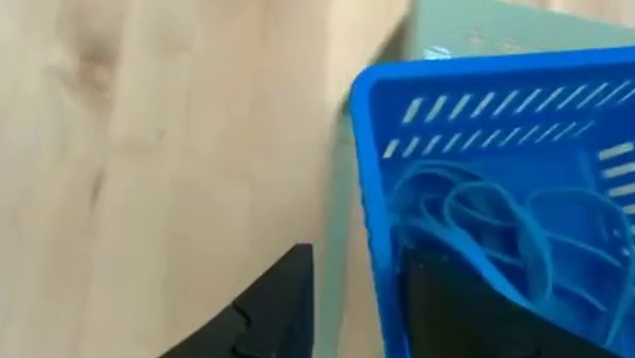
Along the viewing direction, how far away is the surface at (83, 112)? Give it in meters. ~0.31 m
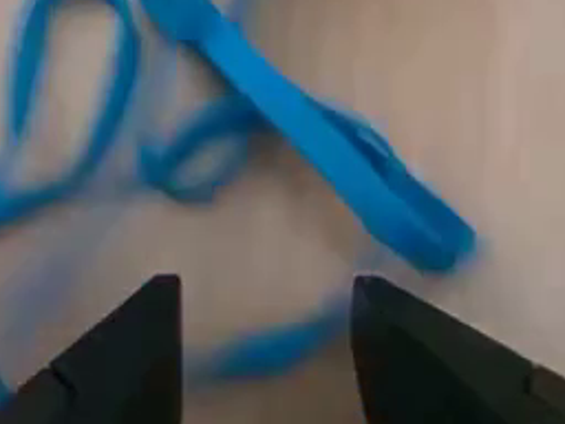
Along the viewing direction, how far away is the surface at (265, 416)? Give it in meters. ~0.11 m
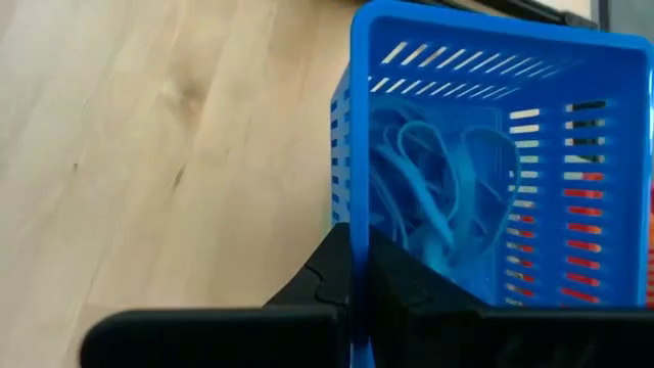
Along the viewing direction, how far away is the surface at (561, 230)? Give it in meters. ~0.15 m
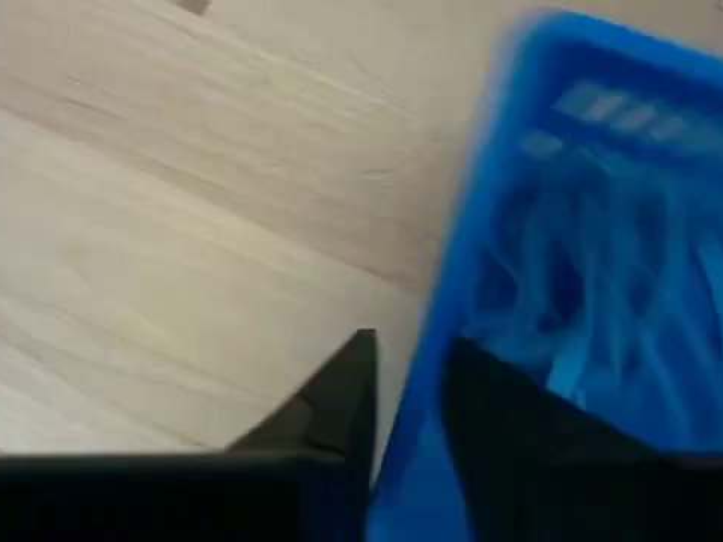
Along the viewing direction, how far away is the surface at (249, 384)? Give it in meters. ~0.14 m
